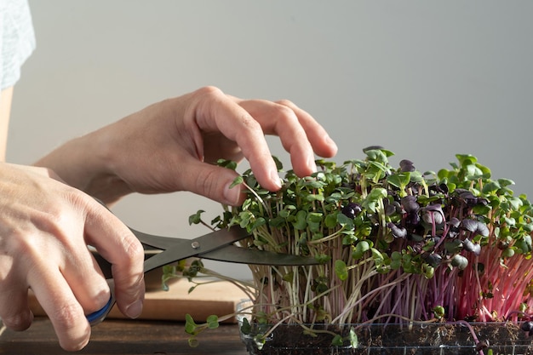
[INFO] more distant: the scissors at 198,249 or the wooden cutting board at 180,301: wooden cutting board
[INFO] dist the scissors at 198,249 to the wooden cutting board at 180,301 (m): 0.182
